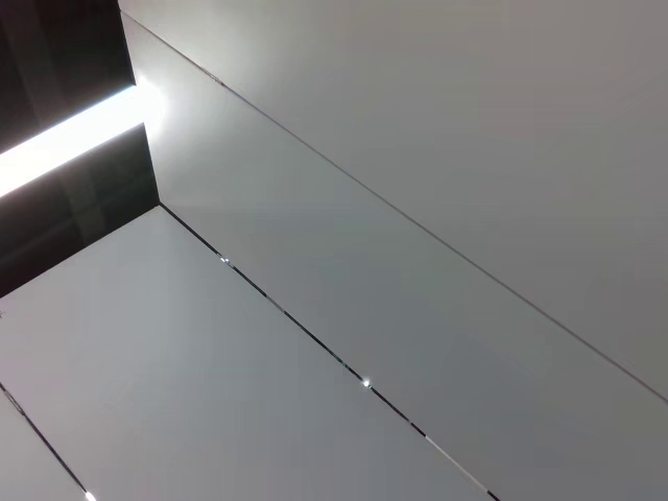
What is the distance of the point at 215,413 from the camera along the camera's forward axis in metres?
0.95

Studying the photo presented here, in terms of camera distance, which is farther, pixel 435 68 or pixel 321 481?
pixel 321 481

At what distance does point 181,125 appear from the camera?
0.97 m

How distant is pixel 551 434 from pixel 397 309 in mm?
231

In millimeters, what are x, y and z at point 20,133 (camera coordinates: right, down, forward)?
(-1157, -430, 2305)

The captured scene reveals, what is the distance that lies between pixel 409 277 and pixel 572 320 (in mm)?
207

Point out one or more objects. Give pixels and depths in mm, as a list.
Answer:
- bright light strip [64,145]: 1730 mm

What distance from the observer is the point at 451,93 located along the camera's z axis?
0.55m

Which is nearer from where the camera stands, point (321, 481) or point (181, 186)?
point (321, 481)

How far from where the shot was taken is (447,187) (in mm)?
616

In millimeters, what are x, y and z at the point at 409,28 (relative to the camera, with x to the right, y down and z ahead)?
(58, -190, 541)

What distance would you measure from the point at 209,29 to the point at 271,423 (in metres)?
0.56

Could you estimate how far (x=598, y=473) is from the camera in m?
0.69

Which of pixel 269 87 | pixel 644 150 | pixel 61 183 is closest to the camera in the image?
pixel 644 150

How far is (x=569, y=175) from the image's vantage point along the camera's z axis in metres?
0.51

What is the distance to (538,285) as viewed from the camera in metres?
0.60

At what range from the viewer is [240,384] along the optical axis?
97.9 cm

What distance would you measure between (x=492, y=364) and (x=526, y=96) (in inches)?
13.51
